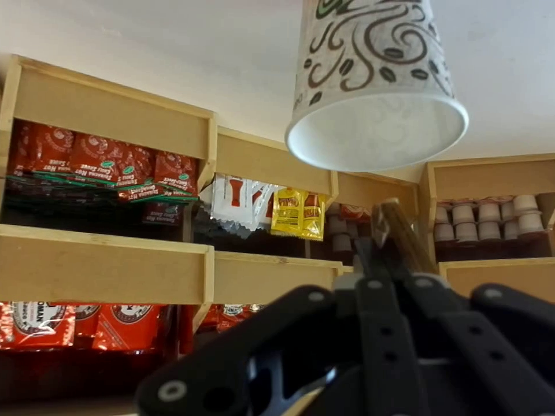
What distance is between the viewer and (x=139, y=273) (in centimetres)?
34.1

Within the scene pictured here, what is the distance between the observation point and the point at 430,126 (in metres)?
0.219

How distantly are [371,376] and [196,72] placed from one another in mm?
313

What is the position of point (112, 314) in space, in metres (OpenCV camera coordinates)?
(-0.132, 0.086, 0.349)

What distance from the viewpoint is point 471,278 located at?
47.9 cm

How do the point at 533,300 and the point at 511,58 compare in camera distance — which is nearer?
the point at 533,300

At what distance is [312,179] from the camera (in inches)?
19.15

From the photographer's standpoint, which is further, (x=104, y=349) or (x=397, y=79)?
(x=104, y=349)

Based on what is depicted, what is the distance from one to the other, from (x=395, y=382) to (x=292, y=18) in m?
0.265

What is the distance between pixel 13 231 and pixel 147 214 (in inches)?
4.95

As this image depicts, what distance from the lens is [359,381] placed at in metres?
0.087

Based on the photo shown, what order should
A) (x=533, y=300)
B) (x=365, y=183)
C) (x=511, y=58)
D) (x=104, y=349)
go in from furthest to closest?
1. (x=365, y=183)
2. (x=104, y=349)
3. (x=511, y=58)
4. (x=533, y=300)

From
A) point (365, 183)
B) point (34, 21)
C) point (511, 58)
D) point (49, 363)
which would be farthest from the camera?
point (365, 183)

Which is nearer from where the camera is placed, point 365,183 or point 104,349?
point 104,349

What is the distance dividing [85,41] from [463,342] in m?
0.323

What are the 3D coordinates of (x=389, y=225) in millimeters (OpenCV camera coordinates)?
(44, 7, 163)

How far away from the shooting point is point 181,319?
0.373 metres

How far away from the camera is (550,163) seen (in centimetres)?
51.0

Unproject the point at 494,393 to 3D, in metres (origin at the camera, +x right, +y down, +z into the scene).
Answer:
(0.040, 0.034, 0.075)

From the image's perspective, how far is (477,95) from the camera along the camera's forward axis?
37.8 cm

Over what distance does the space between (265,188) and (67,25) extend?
0.227m

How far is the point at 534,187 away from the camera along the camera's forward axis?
50.7cm

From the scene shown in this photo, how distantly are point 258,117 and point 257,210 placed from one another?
96 millimetres
